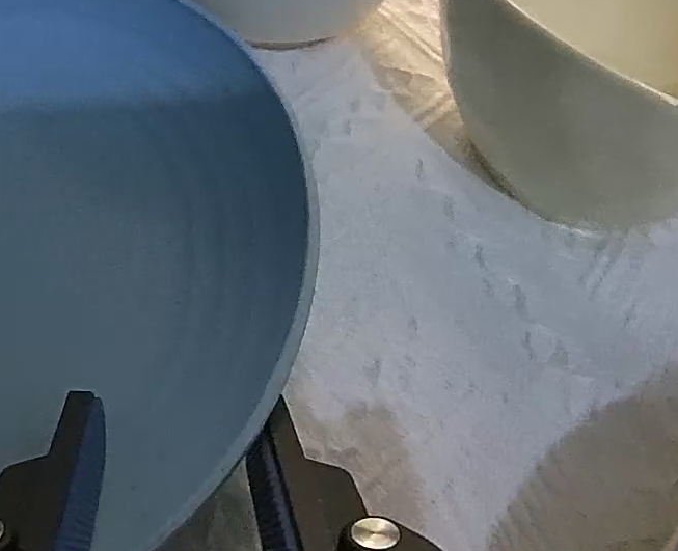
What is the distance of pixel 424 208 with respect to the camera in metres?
0.182

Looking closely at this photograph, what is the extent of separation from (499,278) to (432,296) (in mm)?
22

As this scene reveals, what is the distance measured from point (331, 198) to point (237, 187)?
39 mm

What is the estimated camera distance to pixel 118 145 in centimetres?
15.8

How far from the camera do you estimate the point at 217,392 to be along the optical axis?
4.76 inches

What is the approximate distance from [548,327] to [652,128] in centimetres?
5.9

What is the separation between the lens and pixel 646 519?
0.140 m

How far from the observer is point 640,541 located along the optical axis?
0.448 ft

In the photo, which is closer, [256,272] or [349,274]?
[256,272]

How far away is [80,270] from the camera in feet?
0.470

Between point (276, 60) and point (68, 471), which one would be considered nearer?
point (68, 471)

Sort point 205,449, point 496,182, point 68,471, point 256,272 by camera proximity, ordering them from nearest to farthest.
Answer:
point 68,471 → point 205,449 → point 256,272 → point 496,182

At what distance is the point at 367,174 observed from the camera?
185 mm

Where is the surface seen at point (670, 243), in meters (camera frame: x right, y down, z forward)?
(0.112, -0.009, 0.192)

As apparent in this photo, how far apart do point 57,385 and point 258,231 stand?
5.5 centimetres

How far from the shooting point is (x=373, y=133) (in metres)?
0.196

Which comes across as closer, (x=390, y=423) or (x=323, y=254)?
(x=390, y=423)

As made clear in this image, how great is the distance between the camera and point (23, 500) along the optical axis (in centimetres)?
7.7

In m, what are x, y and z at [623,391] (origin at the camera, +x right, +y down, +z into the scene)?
(0.078, 0.031, 0.159)

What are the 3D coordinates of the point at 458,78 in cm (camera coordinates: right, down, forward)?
(3.5, -5.3, 17.1)

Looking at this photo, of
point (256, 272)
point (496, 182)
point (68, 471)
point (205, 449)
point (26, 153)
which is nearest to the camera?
point (68, 471)

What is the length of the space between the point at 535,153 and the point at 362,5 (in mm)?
78

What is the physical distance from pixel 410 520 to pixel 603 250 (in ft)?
0.335
